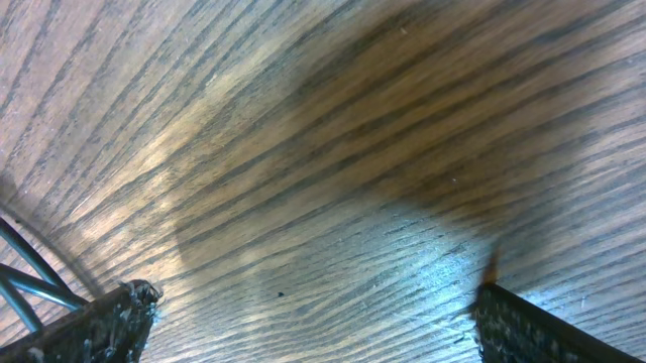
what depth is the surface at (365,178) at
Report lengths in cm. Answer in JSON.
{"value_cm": 9}

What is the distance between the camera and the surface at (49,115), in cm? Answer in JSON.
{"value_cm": 10}

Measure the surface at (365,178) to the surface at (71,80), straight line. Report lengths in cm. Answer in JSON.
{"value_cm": 9}

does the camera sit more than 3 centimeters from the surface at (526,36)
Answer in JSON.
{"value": true}

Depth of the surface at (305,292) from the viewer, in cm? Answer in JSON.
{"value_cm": 11}

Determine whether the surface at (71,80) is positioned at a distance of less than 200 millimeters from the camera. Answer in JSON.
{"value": true}

